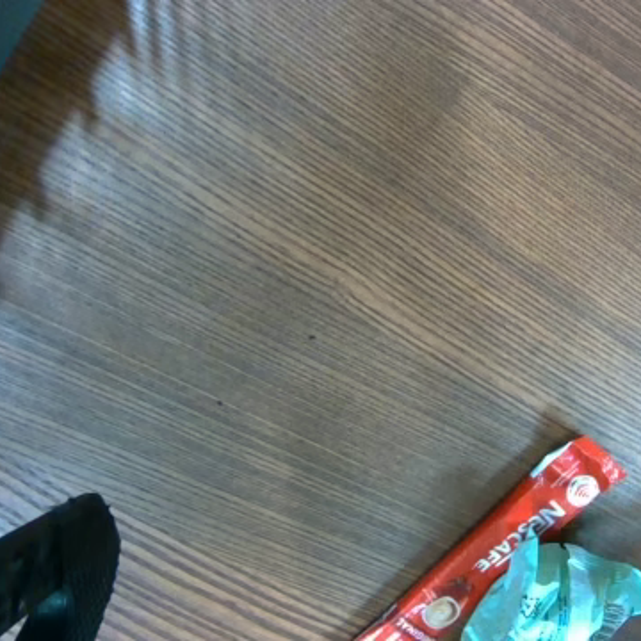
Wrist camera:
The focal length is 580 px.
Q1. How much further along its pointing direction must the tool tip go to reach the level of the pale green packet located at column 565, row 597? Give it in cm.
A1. approximately 8.4 cm

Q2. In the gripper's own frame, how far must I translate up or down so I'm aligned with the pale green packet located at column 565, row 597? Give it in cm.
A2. 12.4 cm down

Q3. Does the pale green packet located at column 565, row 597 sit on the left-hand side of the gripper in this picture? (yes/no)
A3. no

